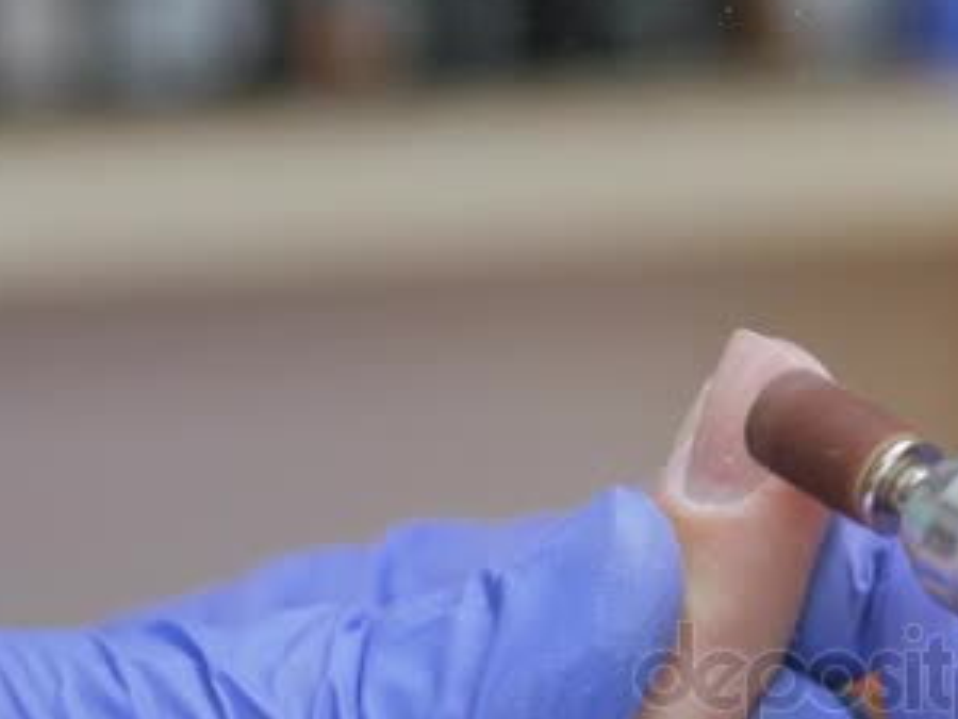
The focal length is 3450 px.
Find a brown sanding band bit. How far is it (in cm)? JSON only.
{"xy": [835, 445], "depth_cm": 25.9}
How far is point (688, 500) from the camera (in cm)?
28.0
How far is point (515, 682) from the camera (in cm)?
27.1
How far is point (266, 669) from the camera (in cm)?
27.8
